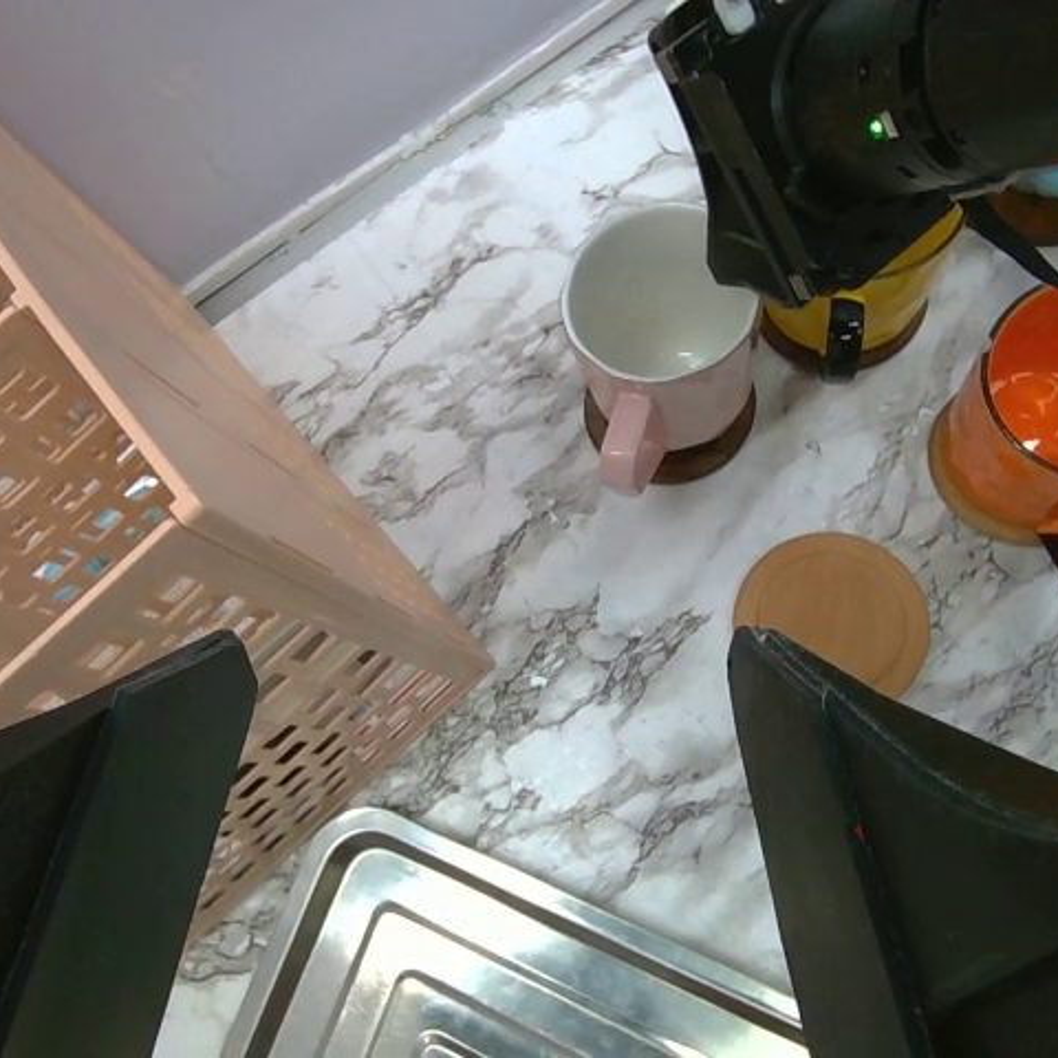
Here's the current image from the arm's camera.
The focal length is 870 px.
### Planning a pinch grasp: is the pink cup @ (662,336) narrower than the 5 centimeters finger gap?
No

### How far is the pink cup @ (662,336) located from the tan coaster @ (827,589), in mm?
148

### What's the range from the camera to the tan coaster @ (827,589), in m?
0.418

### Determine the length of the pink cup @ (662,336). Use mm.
109

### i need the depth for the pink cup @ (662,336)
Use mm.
378

